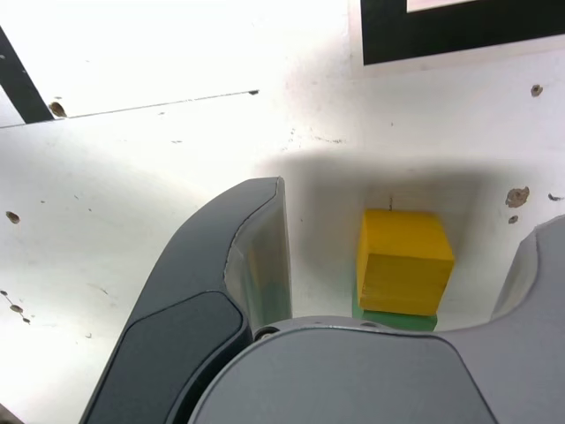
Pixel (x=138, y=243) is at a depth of 24.0 cm.
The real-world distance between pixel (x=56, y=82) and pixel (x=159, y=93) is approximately 5.7 cm.
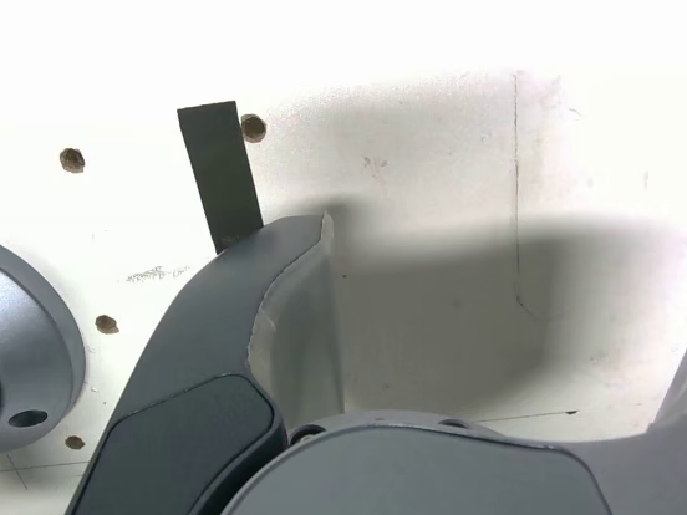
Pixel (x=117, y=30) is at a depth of 14.9 cm.
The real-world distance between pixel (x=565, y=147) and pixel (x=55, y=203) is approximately 18.1 cm.
